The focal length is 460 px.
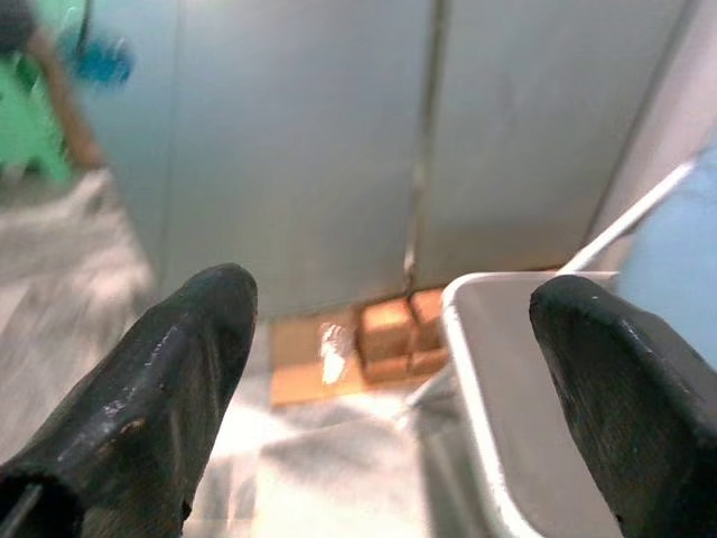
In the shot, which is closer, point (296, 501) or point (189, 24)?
point (189, 24)

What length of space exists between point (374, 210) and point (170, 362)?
0.752 meters

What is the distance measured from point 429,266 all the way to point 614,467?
2.762ft

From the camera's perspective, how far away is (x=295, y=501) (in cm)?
88.8

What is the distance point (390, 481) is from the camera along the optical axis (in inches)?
35.44

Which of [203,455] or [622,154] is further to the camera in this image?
[622,154]

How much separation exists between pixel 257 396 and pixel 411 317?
44.2cm

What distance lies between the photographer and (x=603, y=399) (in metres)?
0.075

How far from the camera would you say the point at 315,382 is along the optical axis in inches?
43.68

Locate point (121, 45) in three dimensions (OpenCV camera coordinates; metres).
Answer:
(-0.297, -0.274, 0.563)

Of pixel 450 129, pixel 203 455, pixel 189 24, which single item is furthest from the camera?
pixel 450 129

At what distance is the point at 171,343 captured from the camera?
66mm

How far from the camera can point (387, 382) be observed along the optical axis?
1.041 metres

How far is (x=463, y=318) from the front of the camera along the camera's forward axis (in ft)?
2.169

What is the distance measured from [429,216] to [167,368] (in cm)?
80.4

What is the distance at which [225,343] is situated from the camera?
83 millimetres

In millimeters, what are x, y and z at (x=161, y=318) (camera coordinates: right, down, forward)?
(-31, 9, 71)

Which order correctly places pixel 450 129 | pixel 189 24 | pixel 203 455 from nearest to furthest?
pixel 203 455 → pixel 189 24 → pixel 450 129

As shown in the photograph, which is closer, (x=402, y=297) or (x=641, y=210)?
(x=641, y=210)

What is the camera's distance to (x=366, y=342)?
0.955m

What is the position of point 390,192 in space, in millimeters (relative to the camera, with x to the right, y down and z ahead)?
(59, -127, 804)

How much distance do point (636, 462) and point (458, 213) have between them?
807 millimetres

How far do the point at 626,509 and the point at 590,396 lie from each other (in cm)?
1.7
